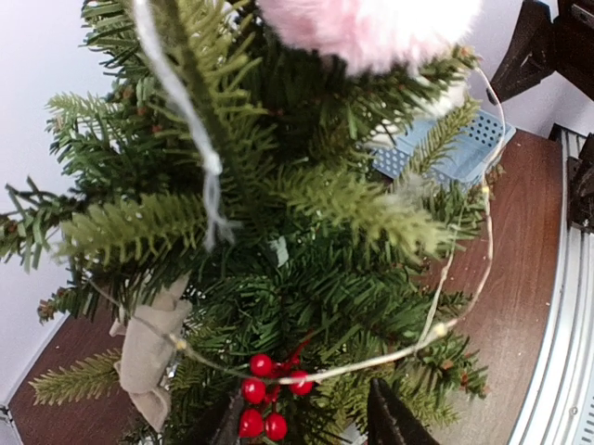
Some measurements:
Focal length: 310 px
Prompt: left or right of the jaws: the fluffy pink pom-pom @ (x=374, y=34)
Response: Right.

